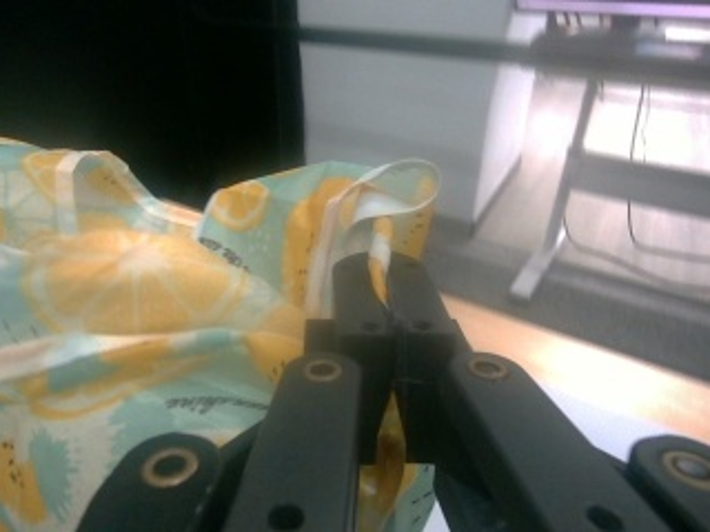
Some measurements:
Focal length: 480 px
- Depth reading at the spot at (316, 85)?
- The spot at (316, 85) sits about 1.84 m away.
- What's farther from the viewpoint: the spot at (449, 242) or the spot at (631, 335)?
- The spot at (449, 242) sits farther back.
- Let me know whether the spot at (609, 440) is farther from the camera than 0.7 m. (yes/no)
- No
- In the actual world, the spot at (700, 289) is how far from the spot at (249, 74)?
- That's roughly 1.67 m.
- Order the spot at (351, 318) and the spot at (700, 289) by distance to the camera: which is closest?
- The spot at (351, 318) is closest.
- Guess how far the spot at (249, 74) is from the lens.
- 1.68 m from the camera.
